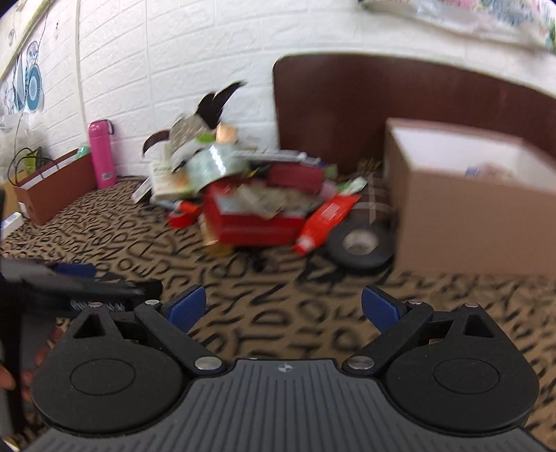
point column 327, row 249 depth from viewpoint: 28.9 centimetres
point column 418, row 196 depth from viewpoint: 21.4 centimetres
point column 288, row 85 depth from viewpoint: 44.5 centimetres
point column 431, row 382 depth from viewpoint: 4.6 centimetres
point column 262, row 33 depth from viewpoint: 41.3 centimetres
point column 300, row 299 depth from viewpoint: 24.8 centimetres
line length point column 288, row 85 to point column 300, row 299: 39.2 centimetres
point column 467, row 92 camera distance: 34.4 centimetres
